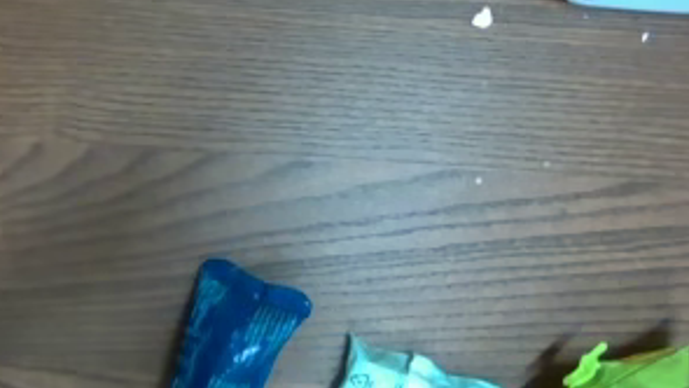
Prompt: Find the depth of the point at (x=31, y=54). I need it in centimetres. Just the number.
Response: 40

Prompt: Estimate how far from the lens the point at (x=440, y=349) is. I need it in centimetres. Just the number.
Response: 42

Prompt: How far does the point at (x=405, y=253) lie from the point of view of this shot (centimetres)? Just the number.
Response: 42

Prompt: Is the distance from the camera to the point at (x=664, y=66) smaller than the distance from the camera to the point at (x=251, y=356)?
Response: no

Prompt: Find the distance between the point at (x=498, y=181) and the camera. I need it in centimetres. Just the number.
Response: 43

